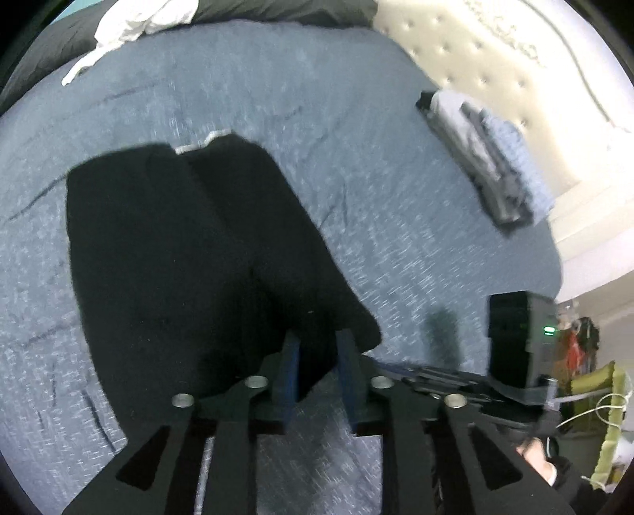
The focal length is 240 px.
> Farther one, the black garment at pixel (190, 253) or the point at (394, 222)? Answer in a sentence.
In terms of distance to the camera, between the black garment at pixel (190, 253) and the point at (394, 222) the larger belongs to the point at (394, 222).
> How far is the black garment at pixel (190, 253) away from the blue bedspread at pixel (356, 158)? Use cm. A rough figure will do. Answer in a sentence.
The Euclidean distance from the black garment at pixel (190, 253) to the blue bedspread at pixel (356, 158) measures 28 centimeters.
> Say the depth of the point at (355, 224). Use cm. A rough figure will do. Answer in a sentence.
The point at (355, 224) is at a depth of 29 centimeters.
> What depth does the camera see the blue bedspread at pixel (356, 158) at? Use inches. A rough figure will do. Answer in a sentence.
The distance between the lens and the blue bedspread at pixel (356, 158) is 13 inches.
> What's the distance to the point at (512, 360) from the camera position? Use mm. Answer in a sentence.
In this image, the depth of the point at (512, 360) is roughly 131 millimeters.
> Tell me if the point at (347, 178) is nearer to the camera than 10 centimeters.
no
